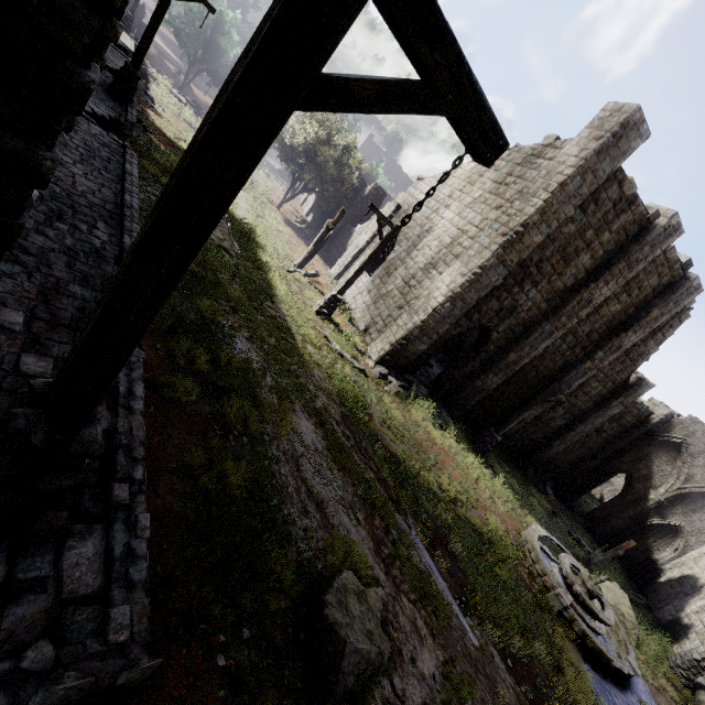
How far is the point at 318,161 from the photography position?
75.8ft

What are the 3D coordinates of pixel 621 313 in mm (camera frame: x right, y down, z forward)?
(12941, -1879, 16938)

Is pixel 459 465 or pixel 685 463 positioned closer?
pixel 459 465

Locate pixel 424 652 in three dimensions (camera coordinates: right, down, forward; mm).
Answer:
(1189, 4946, 5809)

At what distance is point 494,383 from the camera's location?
57.4ft

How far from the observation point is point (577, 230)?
542 inches

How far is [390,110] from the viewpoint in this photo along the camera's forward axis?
78.6 inches

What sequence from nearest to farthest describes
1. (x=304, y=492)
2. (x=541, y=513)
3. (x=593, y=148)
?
1. (x=304, y=492)
2. (x=593, y=148)
3. (x=541, y=513)

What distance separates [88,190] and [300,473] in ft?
24.4

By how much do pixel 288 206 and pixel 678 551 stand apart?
3831 cm

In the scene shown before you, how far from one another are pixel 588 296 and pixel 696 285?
5723 millimetres

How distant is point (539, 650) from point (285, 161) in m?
28.3

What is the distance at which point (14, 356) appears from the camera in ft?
13.1

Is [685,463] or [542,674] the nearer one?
[542,674]

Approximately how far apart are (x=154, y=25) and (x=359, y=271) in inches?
445

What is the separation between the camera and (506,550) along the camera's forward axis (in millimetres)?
9836

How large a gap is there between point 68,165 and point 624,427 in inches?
1189

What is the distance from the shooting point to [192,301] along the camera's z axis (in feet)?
29.0

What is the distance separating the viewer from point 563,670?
8086mm

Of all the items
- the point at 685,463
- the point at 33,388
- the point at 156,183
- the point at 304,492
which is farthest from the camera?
the point at 685,463

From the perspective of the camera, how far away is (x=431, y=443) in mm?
12938

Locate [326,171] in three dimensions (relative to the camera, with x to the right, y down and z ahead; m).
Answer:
(-1.86, -13.04, 25.36)

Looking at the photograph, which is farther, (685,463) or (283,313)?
(685,463)
